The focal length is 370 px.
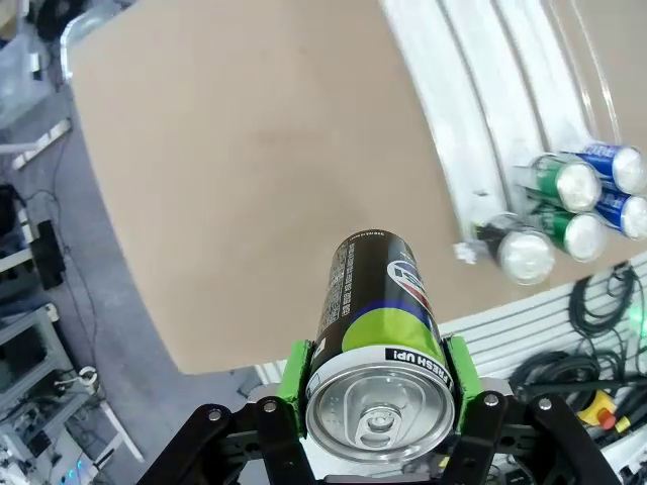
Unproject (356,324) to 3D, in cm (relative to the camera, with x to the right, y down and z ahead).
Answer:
(1.2, 2.8, 12.7)

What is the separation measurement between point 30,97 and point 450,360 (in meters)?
2.033

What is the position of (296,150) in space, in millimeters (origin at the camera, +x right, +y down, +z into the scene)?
(-31, -122, 454)

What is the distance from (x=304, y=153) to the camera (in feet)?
1.490

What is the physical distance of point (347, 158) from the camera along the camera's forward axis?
0.450 metres

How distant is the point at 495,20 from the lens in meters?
0.369

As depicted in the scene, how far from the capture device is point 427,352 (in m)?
0.111

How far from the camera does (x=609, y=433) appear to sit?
25.43 inches

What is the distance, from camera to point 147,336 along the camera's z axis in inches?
64.63

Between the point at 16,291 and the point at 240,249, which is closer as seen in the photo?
the point at 240,249

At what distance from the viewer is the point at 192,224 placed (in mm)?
500

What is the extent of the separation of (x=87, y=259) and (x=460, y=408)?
189.6 centimetres

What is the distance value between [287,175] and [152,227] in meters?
0.225

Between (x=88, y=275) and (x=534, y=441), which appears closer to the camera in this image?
(x=534, y=441)

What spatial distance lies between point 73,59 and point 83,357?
1.883 m

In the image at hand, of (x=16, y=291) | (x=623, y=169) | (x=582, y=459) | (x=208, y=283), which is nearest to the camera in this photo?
(x=582, y=459)

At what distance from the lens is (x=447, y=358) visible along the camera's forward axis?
12.1cm

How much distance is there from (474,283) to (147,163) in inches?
19.52

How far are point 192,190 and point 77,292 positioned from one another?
163.5 cm

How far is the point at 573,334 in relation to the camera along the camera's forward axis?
624mm

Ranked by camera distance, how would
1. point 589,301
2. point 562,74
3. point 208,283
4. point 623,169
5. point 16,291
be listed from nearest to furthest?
point 623,169 → point 562,74 → point 208,283 → point 589,301 → point 16,291

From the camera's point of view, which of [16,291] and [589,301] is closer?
[589,301]

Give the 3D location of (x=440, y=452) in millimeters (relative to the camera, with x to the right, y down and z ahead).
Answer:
(251, 435, 660)
